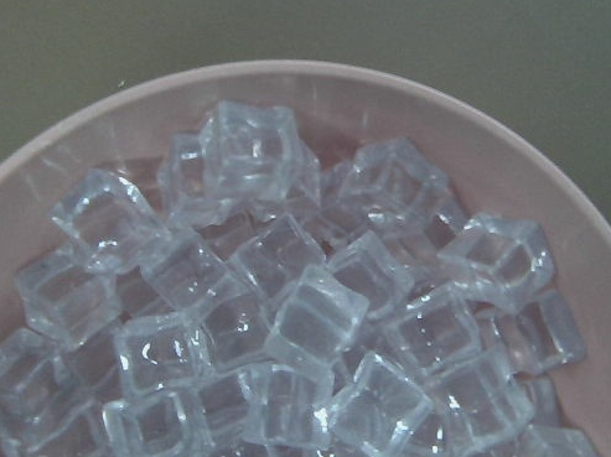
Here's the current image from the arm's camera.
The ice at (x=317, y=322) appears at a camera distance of 18.1 cm.
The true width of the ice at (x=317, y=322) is 2.4 cm.
